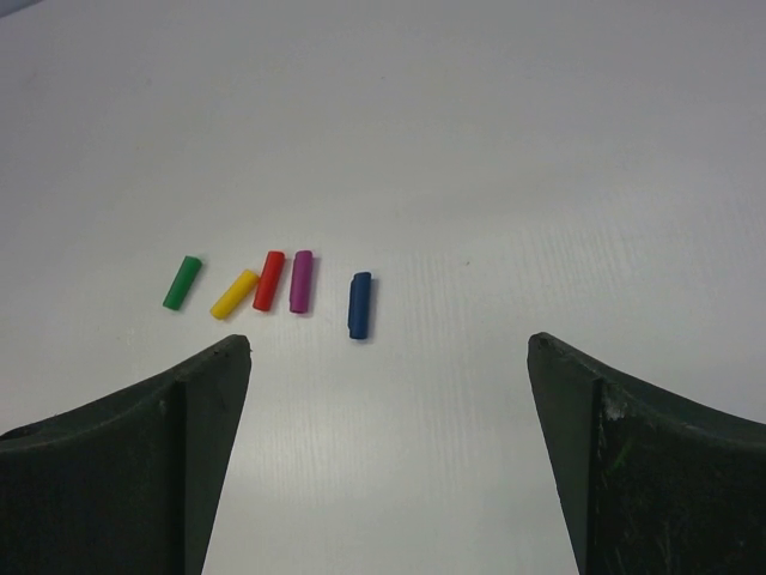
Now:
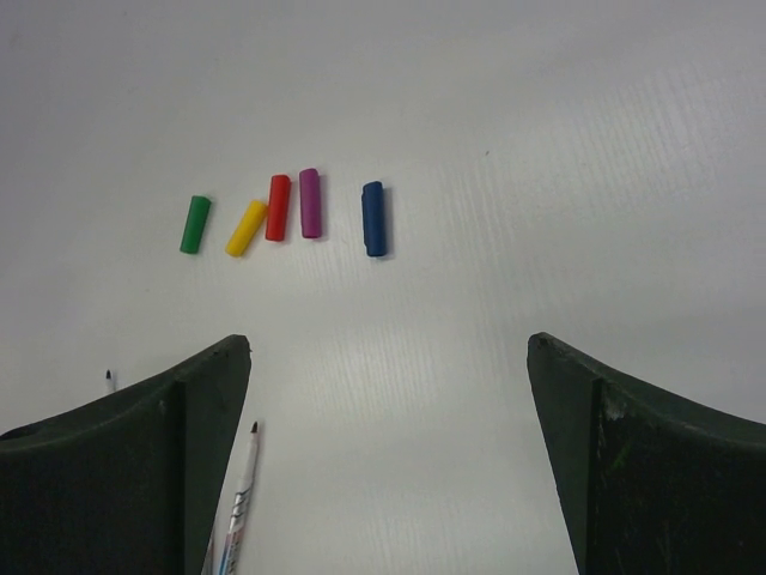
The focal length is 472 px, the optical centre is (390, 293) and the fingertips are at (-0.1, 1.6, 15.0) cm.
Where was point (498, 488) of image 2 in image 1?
out of view
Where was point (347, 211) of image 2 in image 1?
[335, 294]
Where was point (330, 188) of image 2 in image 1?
[322, 271]
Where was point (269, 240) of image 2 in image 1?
[256, 308]
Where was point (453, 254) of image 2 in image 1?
[428, 347]
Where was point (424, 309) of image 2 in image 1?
[396, 394]
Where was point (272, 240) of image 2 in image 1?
[258, 309]
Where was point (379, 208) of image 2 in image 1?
[366, 296]
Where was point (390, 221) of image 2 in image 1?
[374, 309]
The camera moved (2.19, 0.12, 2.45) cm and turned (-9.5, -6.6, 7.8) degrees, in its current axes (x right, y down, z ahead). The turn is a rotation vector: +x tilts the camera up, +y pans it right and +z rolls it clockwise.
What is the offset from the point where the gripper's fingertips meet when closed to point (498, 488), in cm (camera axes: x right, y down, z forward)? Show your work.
In image 1: out of view, so can't triangulate
Depth ≈ 23.3 cm
Right of the camera = (x − centre x) × depth ÷ focal length = (498 − 390) × 23.3 ÷ 472 = 5.3 cm
Down from the camera = (y − centre y) × depth ÷ focal length = (488 − 293) × 23.3 ÷ 472 = 9.6 cm
From the fingertips = (right, down, depth) − fingertips = (5.3, 9.6, 23.3) − (-0.1, 1.6, 15.0) = (5.4, 8.0, 8.3) cm
Between the fingers? no
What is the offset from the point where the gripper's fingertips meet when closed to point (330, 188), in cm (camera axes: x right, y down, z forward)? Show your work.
In image 1: (322, 271)
Lens distortion: small
Without the rotation = (322, 271) rotated by (9.5, 6.6, -7.8) degrees = (368, 198)
Shift in x = 368 − 330 = 38 px
Pixels from centre = 368 − 390 = -22 px
Depth = (focal length × move right − pixels from centre × move ahead) ÷ shift = (472 × 2.19 − (-22) × 2.45) ÷ 38 = (1033.68 − (-53.9)) ÷ 38 = 1087.58 ÷ 38 = 28.6 cm
Right of the camera = (x − centre x) × depth ÷ focal length = (330 − 390) × 28.6 ÷ 472 = -3.6 cm
Down from the camera = (y − centre y) × depth ÷ focal length = (188 − 293) × 28.6 ÷ 472 = -6.4 cm
From the fingertips = (right, down, depth) − fingertips = (-3.6, -6.4, 28.6) − (-0.1, 1.6, 15.0) = (-3.5, -8.0, 13.6) cm
Between the fingers? no
